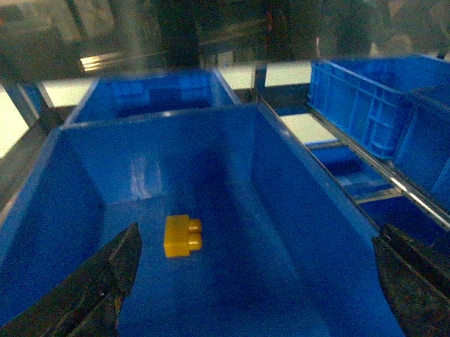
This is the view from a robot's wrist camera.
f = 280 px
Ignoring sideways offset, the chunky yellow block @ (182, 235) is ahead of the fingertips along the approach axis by 276 millimetres.
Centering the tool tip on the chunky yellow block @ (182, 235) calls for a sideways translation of 84 millimetres to the left.
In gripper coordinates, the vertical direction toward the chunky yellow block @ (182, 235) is down.
